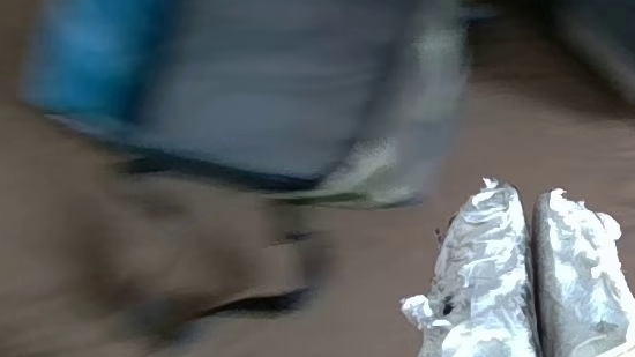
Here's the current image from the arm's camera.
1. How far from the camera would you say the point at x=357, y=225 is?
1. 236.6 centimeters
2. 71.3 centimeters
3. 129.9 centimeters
2
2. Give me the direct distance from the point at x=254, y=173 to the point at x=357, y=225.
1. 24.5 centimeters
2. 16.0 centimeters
2
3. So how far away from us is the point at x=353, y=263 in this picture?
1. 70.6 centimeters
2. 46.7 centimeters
1
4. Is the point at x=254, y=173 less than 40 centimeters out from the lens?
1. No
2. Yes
1
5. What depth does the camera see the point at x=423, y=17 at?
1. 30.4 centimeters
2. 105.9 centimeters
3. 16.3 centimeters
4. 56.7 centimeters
4
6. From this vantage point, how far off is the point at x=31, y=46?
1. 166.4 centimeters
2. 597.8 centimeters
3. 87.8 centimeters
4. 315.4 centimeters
3
